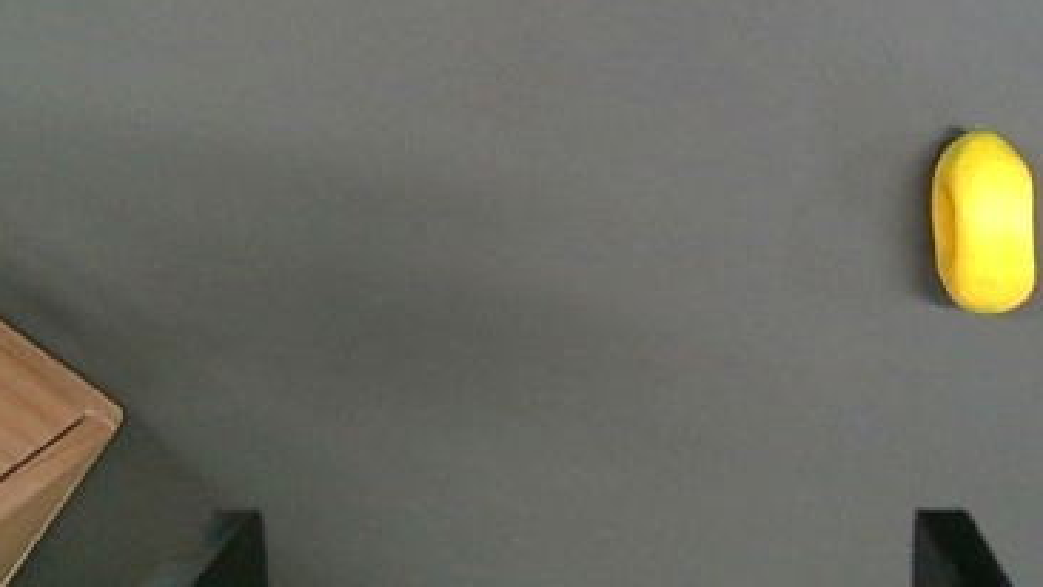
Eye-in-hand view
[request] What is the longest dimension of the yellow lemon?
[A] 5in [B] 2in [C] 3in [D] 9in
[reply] C
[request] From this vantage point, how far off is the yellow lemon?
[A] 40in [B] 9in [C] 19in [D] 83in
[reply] C
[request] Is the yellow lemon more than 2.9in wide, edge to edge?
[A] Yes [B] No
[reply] B
